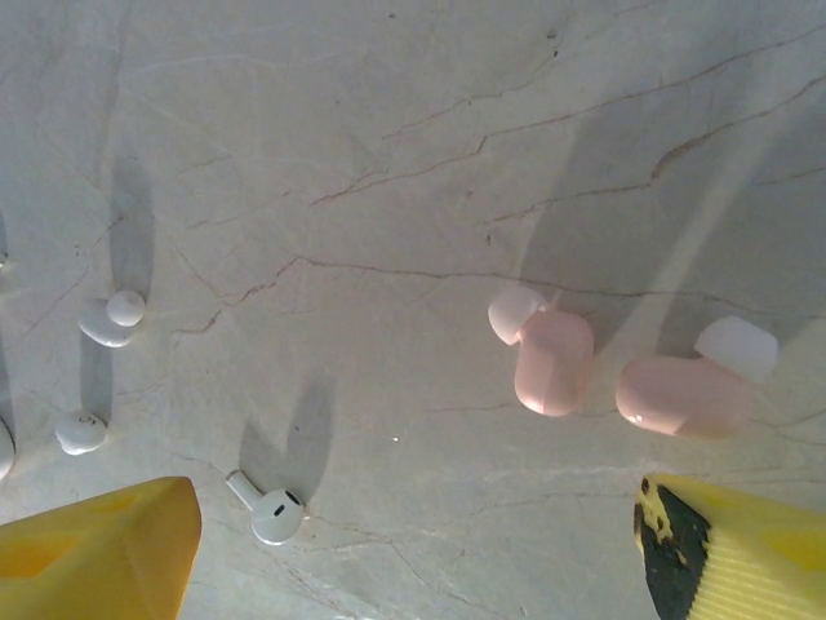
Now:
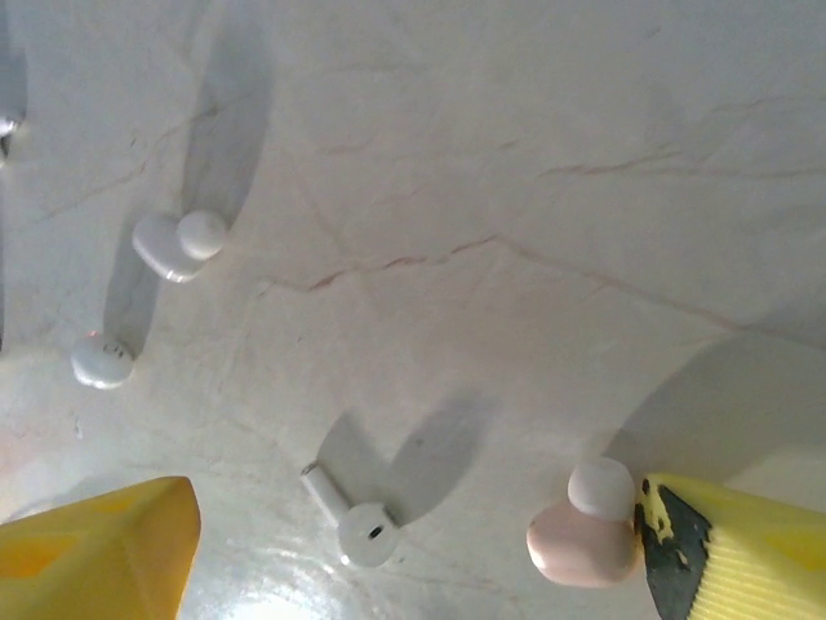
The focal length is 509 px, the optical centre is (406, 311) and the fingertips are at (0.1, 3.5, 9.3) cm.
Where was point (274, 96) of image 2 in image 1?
[153, 198]
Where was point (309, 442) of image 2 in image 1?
[231, 455]
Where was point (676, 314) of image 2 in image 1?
[409, 279]
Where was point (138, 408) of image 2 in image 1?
[117, 468]
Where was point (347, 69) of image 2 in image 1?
[189, 169]
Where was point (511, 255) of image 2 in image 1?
[309, 267]
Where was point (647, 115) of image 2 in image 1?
[351, 153]
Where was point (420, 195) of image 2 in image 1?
[249, 242]
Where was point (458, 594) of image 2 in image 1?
[356, 552]
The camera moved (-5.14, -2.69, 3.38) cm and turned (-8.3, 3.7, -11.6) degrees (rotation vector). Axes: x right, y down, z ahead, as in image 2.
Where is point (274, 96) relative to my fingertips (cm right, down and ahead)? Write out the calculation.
Same point in image 1: (153, 198)
Lens distortion: small
With the camera's turn undone = (153, 198) rotated by (8.3, -3.7, 11.6) degrees = (135, 55)
Parallax in x = 135 - 274 = -139 px
Pixels from centre = 135 - 406 = -271 px
Depth = (focal length * move right - pixels from centre * move ahead) / parallax = (509 * (-5.14) - (-271) * 3.38) / (-139) = (-2616.26 - (-915.98)) / (-139) = -1700.28 / (-139) = 12.2 cm
Right of the camera = (x - centre x) * depth / focal length = (274 - 406) * 12.2 / 509 = -3.2 cm
Down from the camera = (y - centre y) * depth / focal length = (96 - 311) * 12.2 / 509 = -5.2 cm
From the fingertips = (right, down, depth) - fingertips = (-3.2, -5.2, 12.2) - (0.1, 3.5, 9.3) = (-3.3, -8.7, 2.9) cm
Between the fingers? no
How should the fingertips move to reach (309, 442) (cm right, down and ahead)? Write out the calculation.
Same point in image 1: (231, 455)
Lens distortion: small
With the camera's turn undone = (231, 455) rotated by (8.3, -3.7, 11.6) degrees = (180, 340)
Parallax in x = 180 - 309 = -129 px
Pixels from centre = 180 - 406 = -226 px
Depth = (focal length * move right - pixels from centre * move ahead) / parallax = (509 * (-5.14) - (-226) * 3.38) / (-129) = (-2616.26 - (-763.88)) / (-129) = -1852.38 / (-129) = 14.4 cm
Right of the camera = (x - centre x) * depth / focal length = (309 - 406) * 14.4 / 509 = -2.7 cm
Down from the camera = (y - centre y) * depth / focal length = (442 - 311) * 14.4 / 509 = 3.7 cm
From the fingertips = (right, down, depth) - fingertips = (-2.7, 3.7, 14.4) - (0.1, 3.5, 9.3) = (-2.8, 0.2, 5.1) cm
Between the fingers? no
